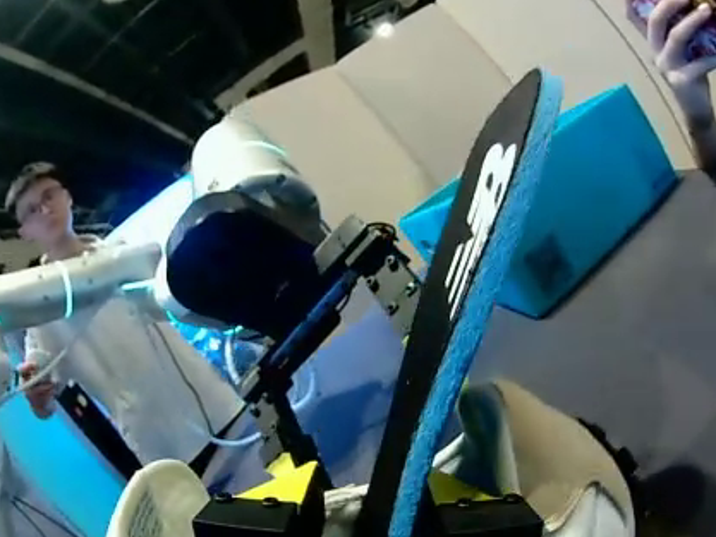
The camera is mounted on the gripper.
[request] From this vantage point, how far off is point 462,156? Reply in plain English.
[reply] The camera sees point 462,156 at a depth of 2011 mm.
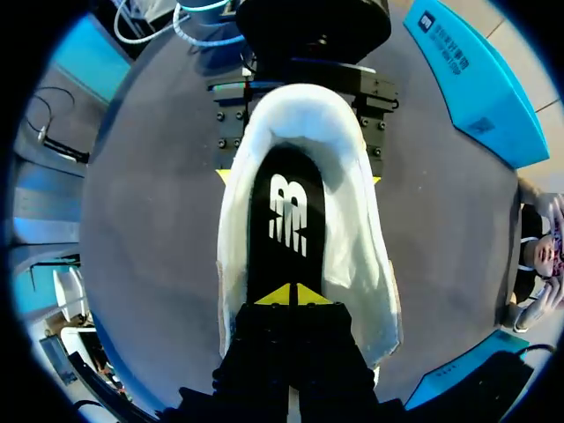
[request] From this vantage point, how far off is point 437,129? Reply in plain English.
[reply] The camera sees point 437,129 at a depth of 182 mm.
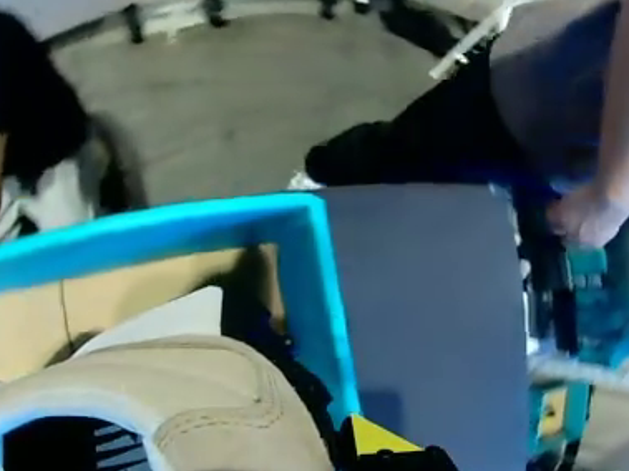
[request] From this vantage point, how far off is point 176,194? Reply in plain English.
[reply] The camera sees point 176,194 at a depth of 1074 mm.
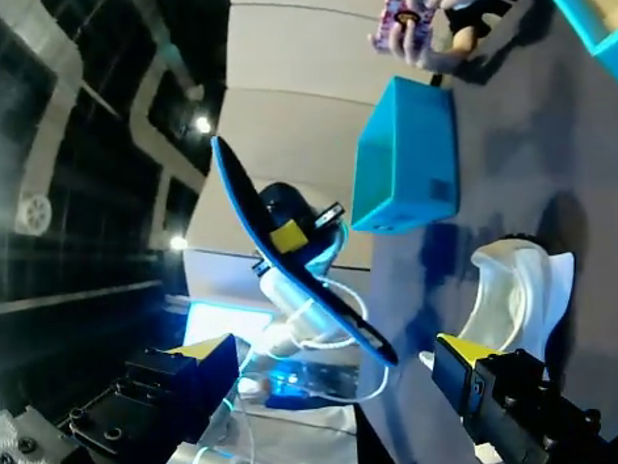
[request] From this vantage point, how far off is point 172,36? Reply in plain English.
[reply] The camera sees point 172,36 at a depth of 3385 mm.
